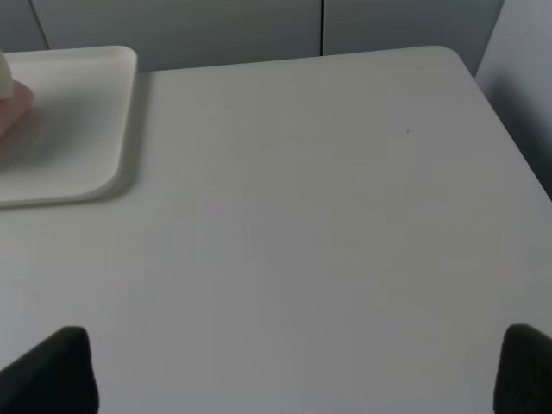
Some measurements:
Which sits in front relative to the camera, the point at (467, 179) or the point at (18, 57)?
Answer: I'd say the point at (467, 179).
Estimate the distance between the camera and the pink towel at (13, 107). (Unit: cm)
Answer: The depth is 58.1 centimetres.
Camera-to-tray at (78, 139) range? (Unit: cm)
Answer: Its depth is about 56.5 centimetres.
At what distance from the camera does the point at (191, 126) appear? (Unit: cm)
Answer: The point at (191, 126) sits about 57.4 centimetres away.
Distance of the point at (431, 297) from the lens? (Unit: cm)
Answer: 42.8 centimetres.
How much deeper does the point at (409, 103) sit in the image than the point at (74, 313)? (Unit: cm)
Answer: My estimate is 17.1 centimetres.
